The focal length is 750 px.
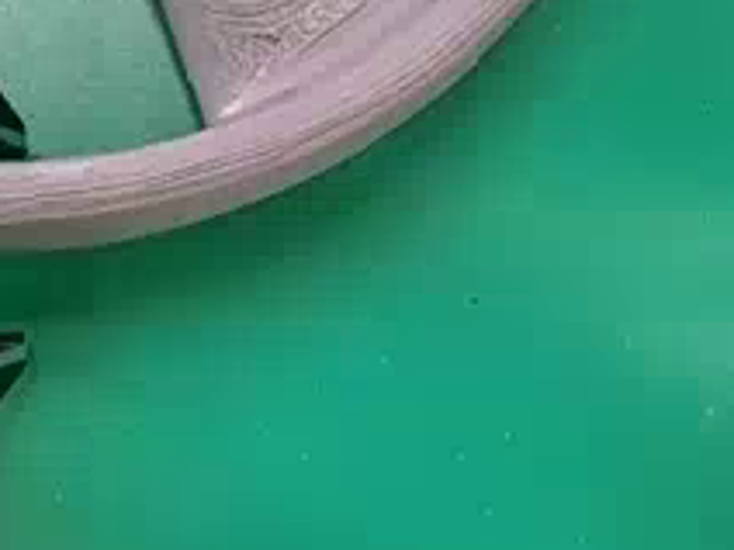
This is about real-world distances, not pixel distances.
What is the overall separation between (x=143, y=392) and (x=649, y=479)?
147mm

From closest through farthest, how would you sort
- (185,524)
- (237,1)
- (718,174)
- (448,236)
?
(237,1) → (185,524) → (448,236) → (718,174)

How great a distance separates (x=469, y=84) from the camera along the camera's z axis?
8.00 inches

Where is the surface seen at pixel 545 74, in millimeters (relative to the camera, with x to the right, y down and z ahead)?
(50, -57, 211)

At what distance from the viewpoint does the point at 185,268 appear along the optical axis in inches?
7.03

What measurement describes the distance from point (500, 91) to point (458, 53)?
0.059 metres

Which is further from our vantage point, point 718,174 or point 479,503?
point 718,174

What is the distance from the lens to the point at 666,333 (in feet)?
0.740

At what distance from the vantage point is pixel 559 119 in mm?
212

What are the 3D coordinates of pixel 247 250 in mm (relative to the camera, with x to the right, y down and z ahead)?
(-30, -6, 184)

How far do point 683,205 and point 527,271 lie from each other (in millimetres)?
56

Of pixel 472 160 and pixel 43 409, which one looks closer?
pixel 43 409

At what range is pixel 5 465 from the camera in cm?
16.6

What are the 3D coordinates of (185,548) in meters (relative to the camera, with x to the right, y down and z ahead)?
(-0.044, 0.066, 0.180)

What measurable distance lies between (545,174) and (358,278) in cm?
6.2

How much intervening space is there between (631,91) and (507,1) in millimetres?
81

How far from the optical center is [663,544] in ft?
0.744

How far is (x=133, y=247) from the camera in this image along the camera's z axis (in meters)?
0.175

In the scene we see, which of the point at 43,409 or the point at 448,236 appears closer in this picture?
the point at 43,409

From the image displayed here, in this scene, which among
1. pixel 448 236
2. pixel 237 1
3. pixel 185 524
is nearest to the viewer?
pixel 237 1

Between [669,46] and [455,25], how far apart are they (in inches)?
4.14

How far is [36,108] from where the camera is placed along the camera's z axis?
0.544 ft

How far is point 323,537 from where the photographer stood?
0.629 feet
